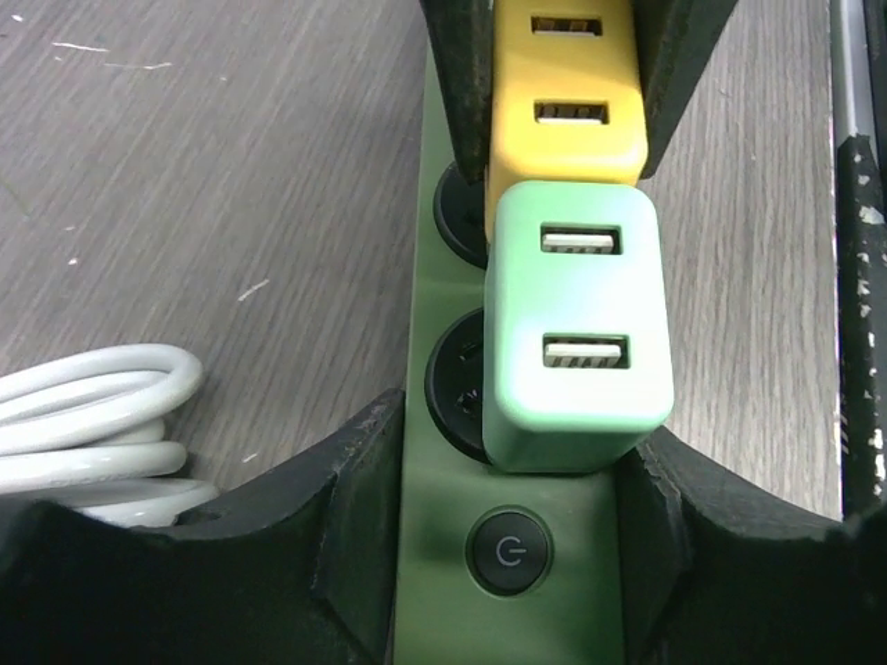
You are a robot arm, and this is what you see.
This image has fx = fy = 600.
Cutting away the image from the bottom up, is the yellow USB plug at (566, 103) gone before the light-green USB plug at (578, 377)?

no

Pushing it toward the image centre, which direction does the light-green USB plug at (578, 377) go: left or right?

left

If the camera pans steadily, which direction, left or right, keeps the light-green USB plug at (578, 377) in view the longest?

right

